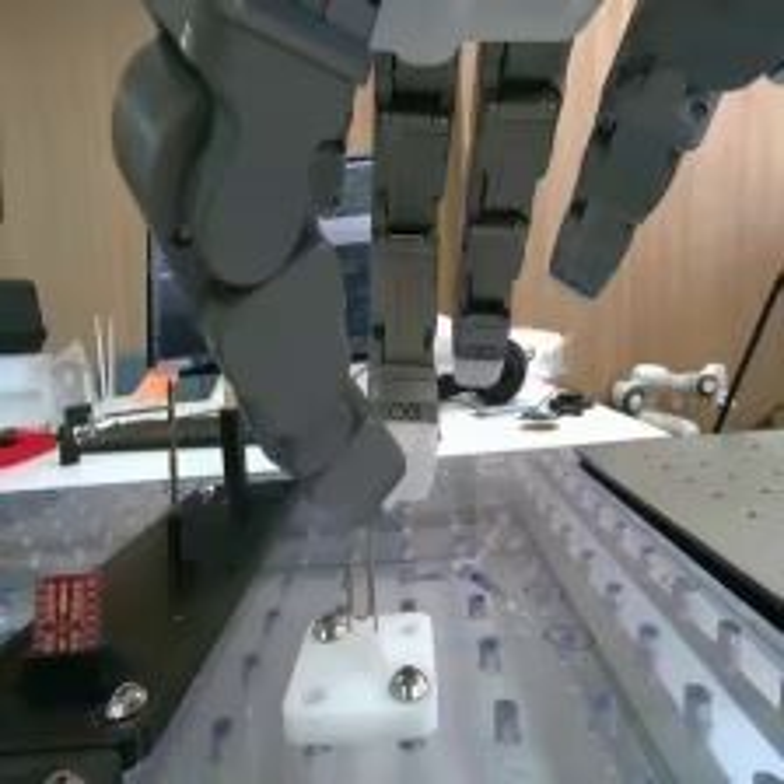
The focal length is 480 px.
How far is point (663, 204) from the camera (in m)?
2.489
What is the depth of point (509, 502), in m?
0.260
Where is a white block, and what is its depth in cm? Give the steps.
Location: (372, 701)
Edges: (352, 634), (364, 741)
Apparent size = sqrt((364 - 352)^2 + (741 - 634)^2) = 108 px
Actual size: about 2.7 cm
Distance from the camera = focal length * actual size / apparent size = 480 * 2.7 / 108 = 12.0 cm
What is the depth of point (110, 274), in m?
2.652
